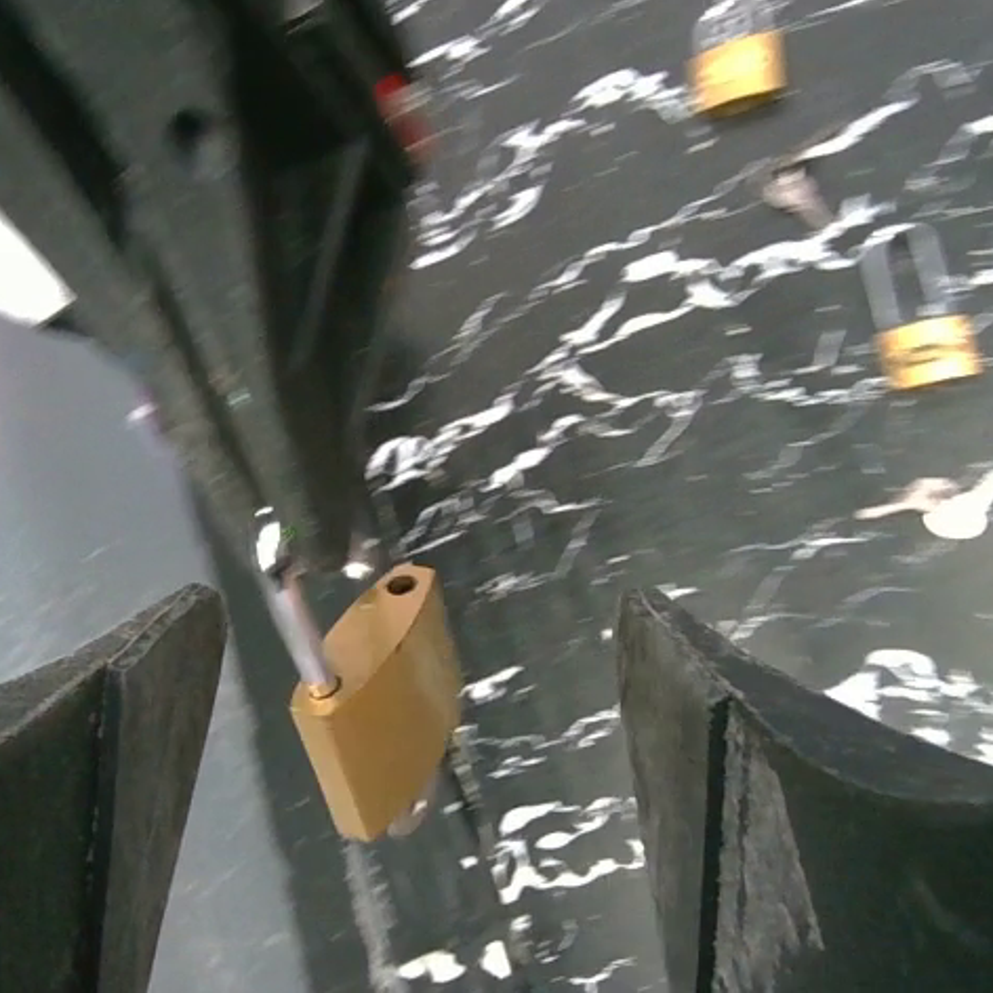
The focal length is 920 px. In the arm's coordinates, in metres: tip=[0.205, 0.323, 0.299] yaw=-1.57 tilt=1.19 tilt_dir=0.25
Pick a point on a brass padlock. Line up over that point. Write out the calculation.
Brass padlock: at (377, 720)
Spot straight below the gripper: (783, 677)
Gap right in the picture ≈ -0.031 m
Gap up in the picture ≈ -0.018 m
Picture right, in the arm's axes = (cos(yaw), sin(yaw)) = (cos(-1.57), sin(-1.57)) = (0.001, -1.000)
Picture up, in the arm's axes = (-sin(yaw), cos(yaw)) = (1.000, 0.001)
Move = gap right × picture right + gap up × picture up = -0.031 × (0.001, -1.000) + (-0.018) × (1.000, 0.001) = (-0.018, 0.031) m
Target = tip + move = (0.205, 0.323) + (-0.018, 0.031) = (0.187, 0.354) m
Length of the move = √((-0.018)² + 0.031²) = 0.036 m
Lined up to begin with (within 0.02 m)? 0.036 ≥ 0.02, so no
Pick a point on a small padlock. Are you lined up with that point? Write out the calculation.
Small padlock: at (928, 352)
Spot straight below the gripper: (783, 677)
Gap right in the picture ≈ 0.072 m
Gap up in the picture ≈ 0.126 m
Picture right, in the arm's axes = (cos(yaw), sin(yaw)) = (cos(-1.57), sin(-1.57)) = (0.001, -1.000)
Picture up, in the arm's axes = (-sin(yaw), cos(yaw)) = (1.000, 0.001)
Move = gap right × picture right + gap up × picture up = 0.072 × (0.001, -1.000) + 0.126 × (1.000, 0.001) = (0.126, -0.072) m
Target = tip + move = (0.205, 0.323) + (0.126, -0.072) = (0.331, 0.251) m
Length of the move = √(0.126² + (-0.072)²) = 0.145 m
Lined up (within 0.02 m)? 0.145 ≥ 0.02, so no
